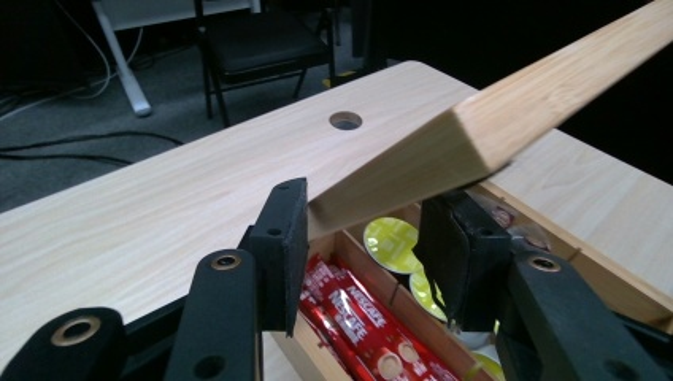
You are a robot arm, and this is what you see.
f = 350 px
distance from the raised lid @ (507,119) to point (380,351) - 203 mm
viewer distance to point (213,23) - 1267 mm
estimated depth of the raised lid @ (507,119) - 59 mm
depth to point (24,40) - 1296 mm
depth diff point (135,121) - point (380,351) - 1283 mm
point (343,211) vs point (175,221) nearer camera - point (343,211)
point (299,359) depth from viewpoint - 240 mm
